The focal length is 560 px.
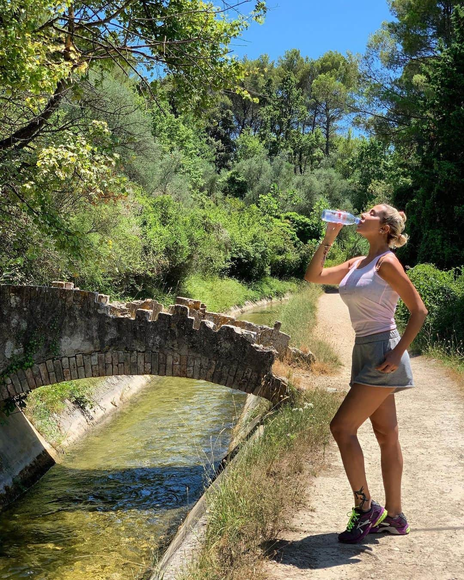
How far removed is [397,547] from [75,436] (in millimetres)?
7297

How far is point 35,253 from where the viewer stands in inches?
307

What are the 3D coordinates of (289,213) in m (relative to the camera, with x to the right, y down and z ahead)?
(4.38, -5.76, 42.38)

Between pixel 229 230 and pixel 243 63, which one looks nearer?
pixel 243 63

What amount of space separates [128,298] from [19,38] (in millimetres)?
11150

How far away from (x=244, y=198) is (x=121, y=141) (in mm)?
39055

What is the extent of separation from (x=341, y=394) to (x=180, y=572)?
15.9 ft

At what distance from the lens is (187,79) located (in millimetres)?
10180

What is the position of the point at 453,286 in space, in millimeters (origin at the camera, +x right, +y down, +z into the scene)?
(5198, -81, 13148)

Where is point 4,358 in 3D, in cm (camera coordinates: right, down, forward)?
(-298, 90, 734)

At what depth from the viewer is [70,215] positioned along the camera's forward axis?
10961mm

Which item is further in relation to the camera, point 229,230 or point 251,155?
point 251,155

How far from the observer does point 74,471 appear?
8.70m

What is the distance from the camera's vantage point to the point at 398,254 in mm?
20797

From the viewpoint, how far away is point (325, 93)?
59.2m

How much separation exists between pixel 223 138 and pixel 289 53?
1507 cm

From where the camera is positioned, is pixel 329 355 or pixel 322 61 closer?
pixel 329 355

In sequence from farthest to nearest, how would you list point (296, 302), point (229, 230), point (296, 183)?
point (296, 183) → point (229, 230) → point (296, 302)

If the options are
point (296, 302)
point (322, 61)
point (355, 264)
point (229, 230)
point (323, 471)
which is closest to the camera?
point (355, 264)

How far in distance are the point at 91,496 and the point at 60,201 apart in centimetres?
716

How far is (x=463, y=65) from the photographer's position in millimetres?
16469

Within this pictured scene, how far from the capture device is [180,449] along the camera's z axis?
9391mm

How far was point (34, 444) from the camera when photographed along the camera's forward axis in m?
8.80
